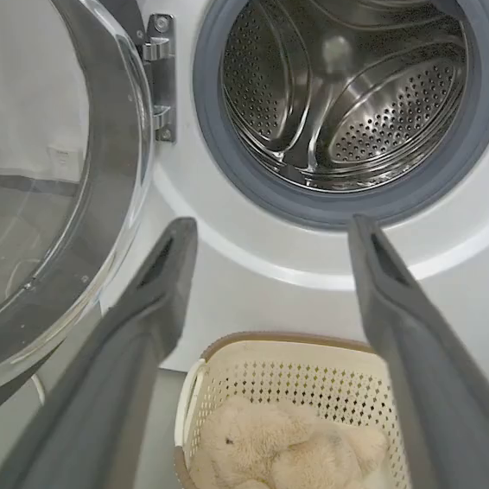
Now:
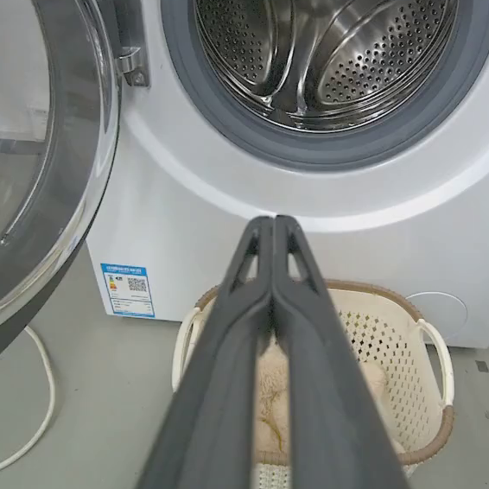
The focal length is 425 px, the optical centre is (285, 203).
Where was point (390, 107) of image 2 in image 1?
[398, 170]
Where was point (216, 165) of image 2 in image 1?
[231, 218]
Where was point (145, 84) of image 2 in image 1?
[171, 139]
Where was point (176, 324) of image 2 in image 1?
[181, 374]
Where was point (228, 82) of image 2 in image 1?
[244, 137]
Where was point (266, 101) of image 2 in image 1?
[278, 156]
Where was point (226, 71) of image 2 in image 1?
[243, 126]
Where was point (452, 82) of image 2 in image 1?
[460, 154]
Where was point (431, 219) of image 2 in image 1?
[437, 282]
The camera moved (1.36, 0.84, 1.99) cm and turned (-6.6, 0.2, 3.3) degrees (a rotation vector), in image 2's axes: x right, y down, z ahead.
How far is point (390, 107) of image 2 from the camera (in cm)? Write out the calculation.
Match in image 1: (398, 170)
Lens distortion: small
Corrected for the turn = (398, 170) rotated by (6.6, -0.2, -3.3) degrees = (395, 114)
Shift in y = 114 − 107 = 7 px, too small to triangulate
Depth ≈ 48.9 cm
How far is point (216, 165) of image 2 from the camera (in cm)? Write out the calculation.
Match in image 1: (231, 218)
Lens distortion: small
Corrected for the turn = (231, 218) rotated by (6.6, -0.2, -3.3) degrees = (229, 172)
Shift in x = 229 − 216 = 13 px
Pixels from centre = 229 − 285 = -56 px
Depth = (focal length × move right − pixels from centre × move ahead) ÷ shift = (425 × 1.36 − (-56) × 1.99) ÷ 13 = (578 − (-111.44)) ÷ 13 = 689.44 ÷ 13 = 53.0 cm
